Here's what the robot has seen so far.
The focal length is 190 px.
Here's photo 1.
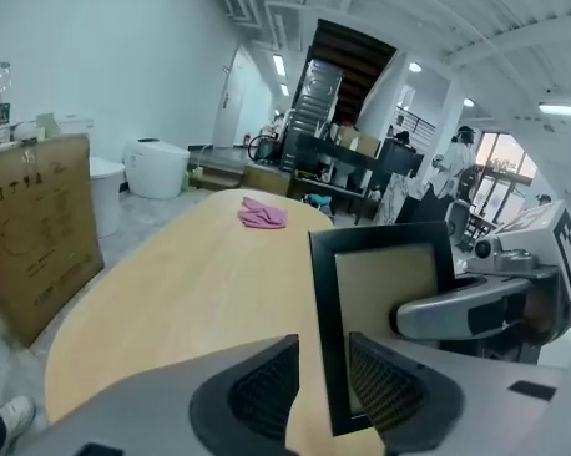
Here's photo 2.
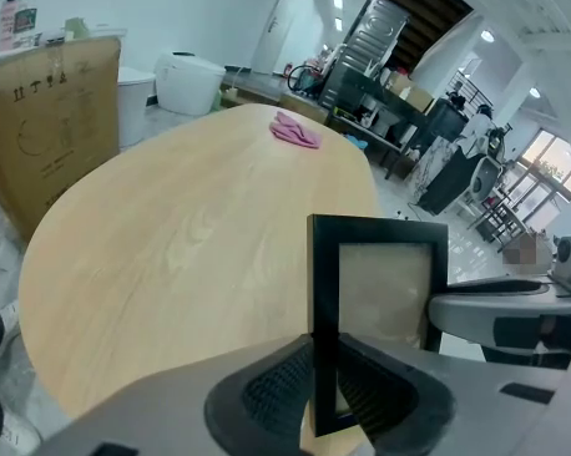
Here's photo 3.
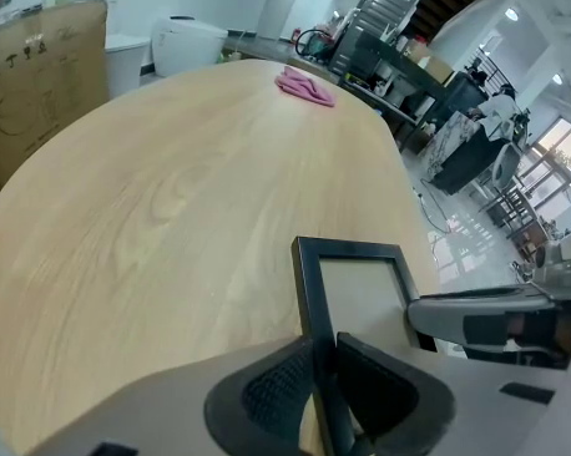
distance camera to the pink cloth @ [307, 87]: 39.6 centimeters
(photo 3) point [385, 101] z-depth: 157.3 centimeters
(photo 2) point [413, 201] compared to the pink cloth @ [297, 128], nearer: the pink cloth @ [297, 128]
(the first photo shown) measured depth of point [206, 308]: 27.0 centimeters
